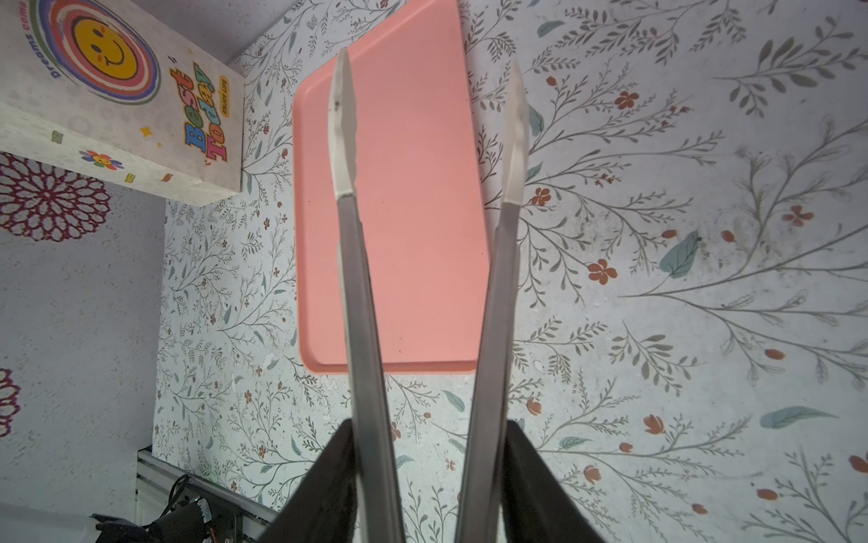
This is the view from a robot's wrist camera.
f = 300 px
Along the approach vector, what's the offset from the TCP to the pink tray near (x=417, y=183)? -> 26.8cm
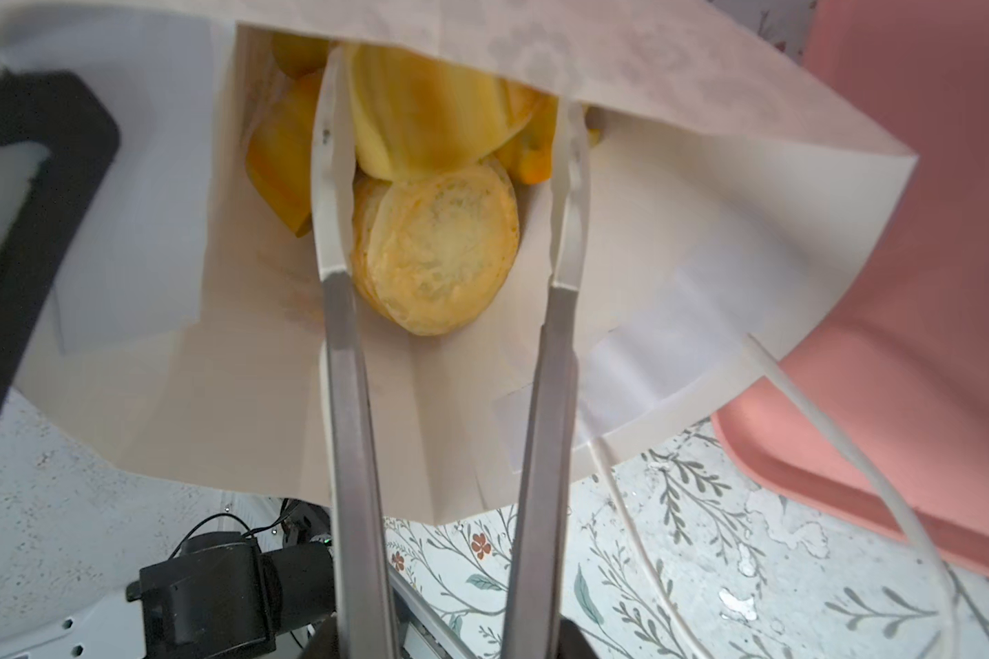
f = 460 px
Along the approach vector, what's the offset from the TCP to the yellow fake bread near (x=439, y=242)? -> 12.2cm
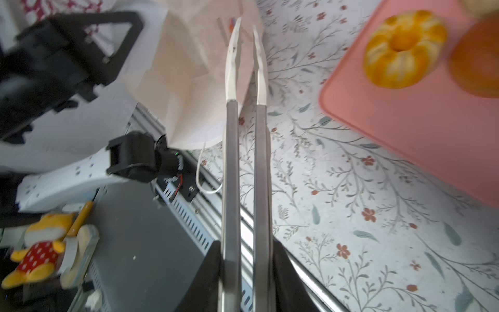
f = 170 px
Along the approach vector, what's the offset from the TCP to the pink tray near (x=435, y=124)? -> 16.1cm
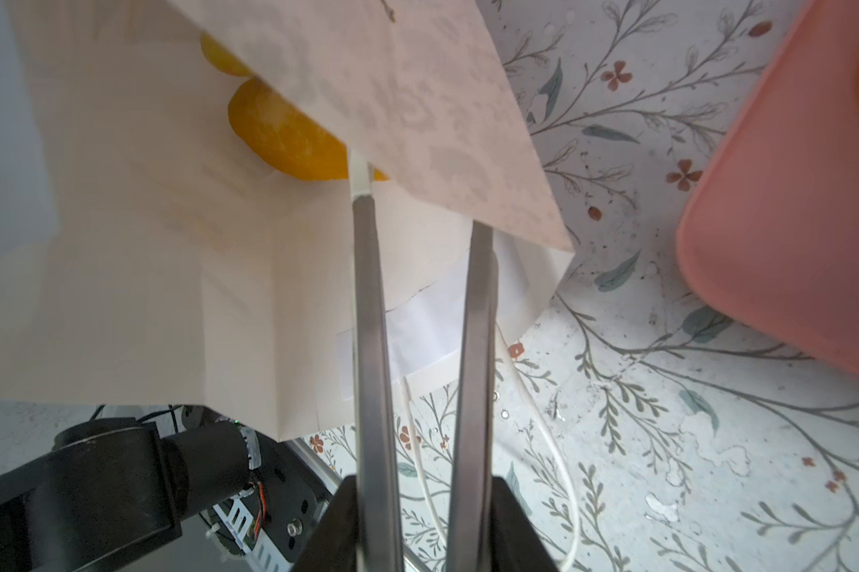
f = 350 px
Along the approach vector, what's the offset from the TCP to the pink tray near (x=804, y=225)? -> 8.2cm
